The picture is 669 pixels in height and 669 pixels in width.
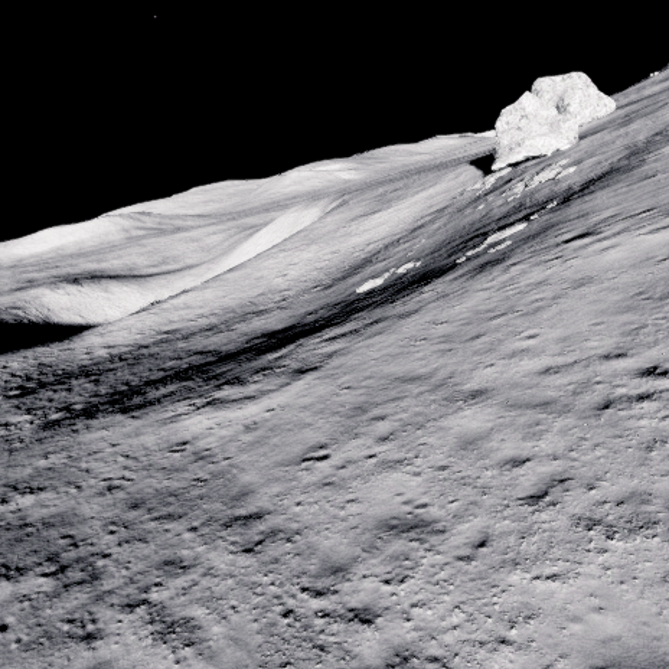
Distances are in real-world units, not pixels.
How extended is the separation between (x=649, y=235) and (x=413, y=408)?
10.3 metres

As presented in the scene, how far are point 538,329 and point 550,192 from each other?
792 inches

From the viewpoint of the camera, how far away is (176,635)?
854cm

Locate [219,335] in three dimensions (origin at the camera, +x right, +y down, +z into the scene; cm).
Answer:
(-976, 6, 3822)

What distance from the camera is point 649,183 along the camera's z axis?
21709 mm

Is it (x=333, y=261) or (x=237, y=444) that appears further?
(x=333, y=261)

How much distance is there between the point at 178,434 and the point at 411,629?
12.9 meters

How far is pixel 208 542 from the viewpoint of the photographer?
10.7 metres

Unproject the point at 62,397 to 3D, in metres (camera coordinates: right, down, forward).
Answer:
(-19.28, 4.44, 31.16)

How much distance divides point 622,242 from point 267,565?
1524 cm

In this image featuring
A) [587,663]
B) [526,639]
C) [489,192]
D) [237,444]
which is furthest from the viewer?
[489,192]

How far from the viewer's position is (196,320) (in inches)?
1847

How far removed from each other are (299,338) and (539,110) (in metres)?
35.6

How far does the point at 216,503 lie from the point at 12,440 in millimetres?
19294

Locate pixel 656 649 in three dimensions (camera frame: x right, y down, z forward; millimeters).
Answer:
(3893, 3837, 5983)

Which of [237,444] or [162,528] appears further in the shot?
[237,444]

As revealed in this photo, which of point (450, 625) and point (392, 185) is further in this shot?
point (392, 185)

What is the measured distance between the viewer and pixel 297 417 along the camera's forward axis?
15004 mm

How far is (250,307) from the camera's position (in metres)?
45.3

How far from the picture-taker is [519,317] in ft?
48.6

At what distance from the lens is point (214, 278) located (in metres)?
61.4

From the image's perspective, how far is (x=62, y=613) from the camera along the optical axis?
10056mm

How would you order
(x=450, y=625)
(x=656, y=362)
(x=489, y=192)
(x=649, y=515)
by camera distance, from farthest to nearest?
1. (x=489, y=192)
2. (x=656, y=362)
3. (x=649, y=515)
4. (x=450, y=625)
